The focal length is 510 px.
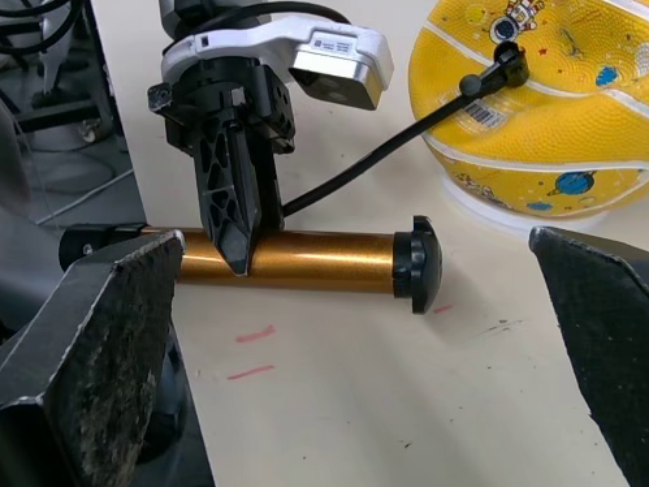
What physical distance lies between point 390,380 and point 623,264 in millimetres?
173

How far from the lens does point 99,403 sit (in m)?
0.07

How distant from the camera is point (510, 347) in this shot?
0.25 m

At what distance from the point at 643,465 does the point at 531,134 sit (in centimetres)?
19.9

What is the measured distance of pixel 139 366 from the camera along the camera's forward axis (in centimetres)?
7.9

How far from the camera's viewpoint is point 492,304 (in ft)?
0.89

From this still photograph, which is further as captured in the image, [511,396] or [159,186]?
[159,186]

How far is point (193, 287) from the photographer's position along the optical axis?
0.28 meters

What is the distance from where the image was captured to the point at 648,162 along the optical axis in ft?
0.78

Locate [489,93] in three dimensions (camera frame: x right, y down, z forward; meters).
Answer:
(0.089, -0.081, 0.272)

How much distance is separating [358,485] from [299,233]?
4.33 inches

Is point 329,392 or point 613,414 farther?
point 329,392

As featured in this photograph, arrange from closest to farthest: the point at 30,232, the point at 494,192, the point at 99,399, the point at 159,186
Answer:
the point at 99,399 < the point at 494,192 < the point at 159,186 < the point at 30,232

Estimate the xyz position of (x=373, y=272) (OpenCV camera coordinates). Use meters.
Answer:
(0.022, 0.013, 0.233)

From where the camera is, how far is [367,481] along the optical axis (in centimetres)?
20.6

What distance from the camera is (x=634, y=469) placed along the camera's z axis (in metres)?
0.07

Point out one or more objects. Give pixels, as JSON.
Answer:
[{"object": "thin black hose", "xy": [388, 153]}]
